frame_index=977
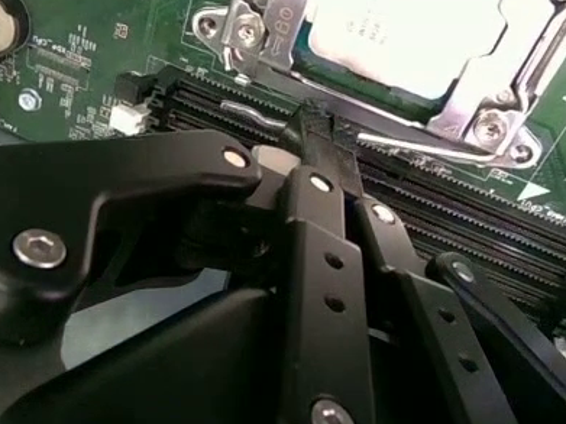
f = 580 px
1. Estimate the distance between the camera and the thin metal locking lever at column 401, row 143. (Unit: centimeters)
approx. 16.4 centimetres
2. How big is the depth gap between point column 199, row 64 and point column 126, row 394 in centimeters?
approx. 10.1 centimetres
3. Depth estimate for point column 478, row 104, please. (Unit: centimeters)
approx. 15.0 centimetres
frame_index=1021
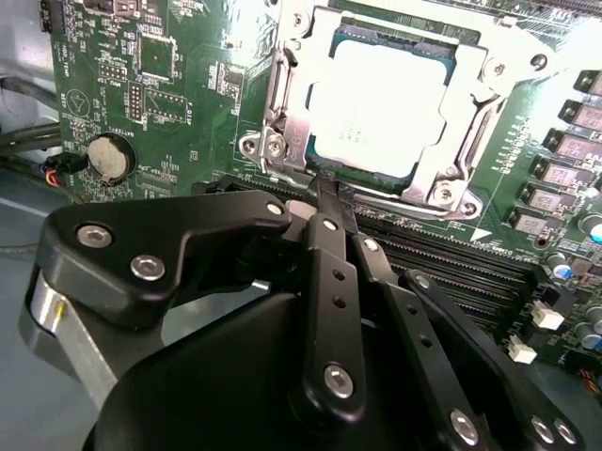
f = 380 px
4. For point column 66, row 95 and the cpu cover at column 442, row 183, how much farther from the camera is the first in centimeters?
approx. 2.8 centimetres
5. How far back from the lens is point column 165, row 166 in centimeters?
approx. 17.5 centimetres
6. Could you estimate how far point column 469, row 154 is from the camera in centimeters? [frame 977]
approx. 15.7 centimetres
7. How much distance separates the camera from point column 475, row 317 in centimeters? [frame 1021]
approx. 16.7 centimetres
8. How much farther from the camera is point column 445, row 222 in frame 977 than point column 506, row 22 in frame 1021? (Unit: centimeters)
5.7 centimetres
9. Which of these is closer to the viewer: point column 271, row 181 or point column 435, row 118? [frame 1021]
point column 435, row 118
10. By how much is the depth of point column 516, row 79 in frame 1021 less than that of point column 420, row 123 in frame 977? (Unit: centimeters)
3.1 centimetres
